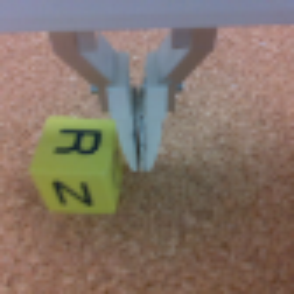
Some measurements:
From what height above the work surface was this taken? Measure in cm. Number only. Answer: 16.4
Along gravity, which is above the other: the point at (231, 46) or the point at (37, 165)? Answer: point at (37, 165)
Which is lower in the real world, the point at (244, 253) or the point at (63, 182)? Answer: point at (244, 253)
